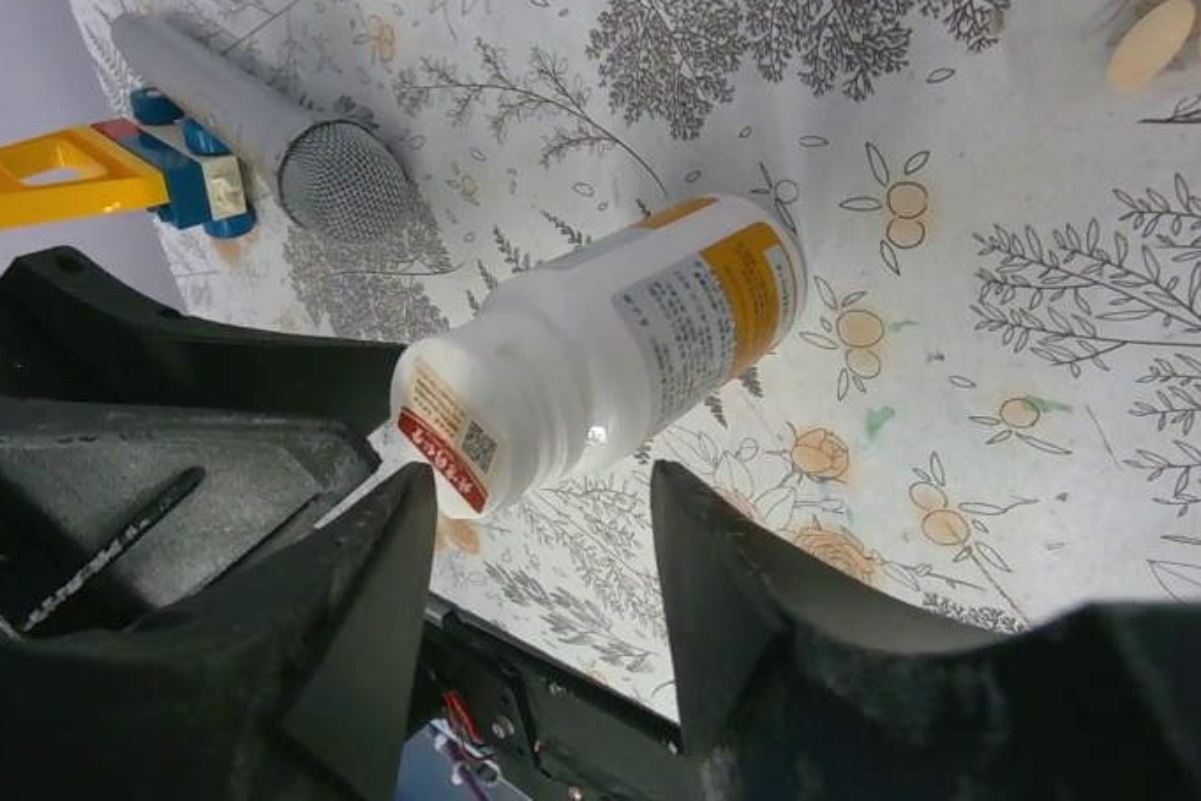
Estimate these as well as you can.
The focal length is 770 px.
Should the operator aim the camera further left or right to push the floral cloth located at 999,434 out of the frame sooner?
left

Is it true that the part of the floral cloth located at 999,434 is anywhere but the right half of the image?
no

